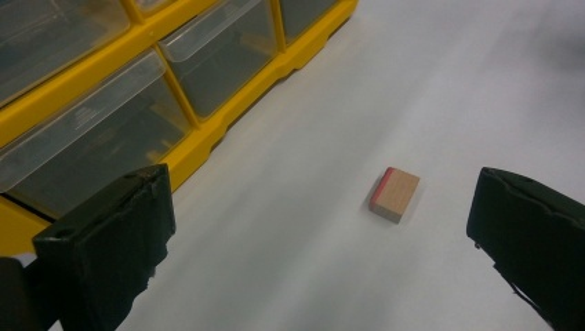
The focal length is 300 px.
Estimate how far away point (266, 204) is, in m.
0.24
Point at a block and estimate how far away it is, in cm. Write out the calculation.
Position in the image: (396, 193)
Edges: (381, 215), (403, 171)
Apparent size = √((403 - 381)² + (215 - 171)²) = 49 px
Physical size ≈ 3.8 cm
Depth = focal length × physical size / apparent size = 300 × 3.8 / 49 = 23.3 cm
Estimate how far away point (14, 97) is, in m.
0.15
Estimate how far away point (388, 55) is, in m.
0.33
